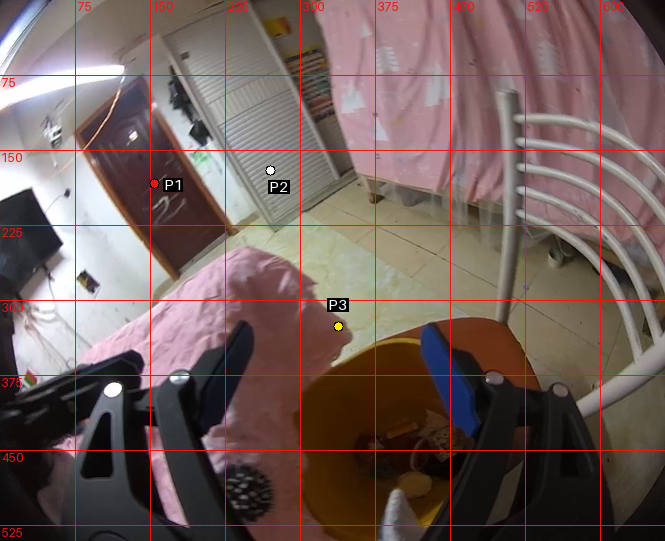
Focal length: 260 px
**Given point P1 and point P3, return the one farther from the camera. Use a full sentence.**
Out of point P1 and point P3, the one further from the camera is point P1.

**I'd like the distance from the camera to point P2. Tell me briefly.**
The camera is separated from point P2 by 1938 millimeters.

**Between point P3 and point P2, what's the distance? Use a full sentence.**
distance from point P3 to point P2 is roughly 1824 millimeters

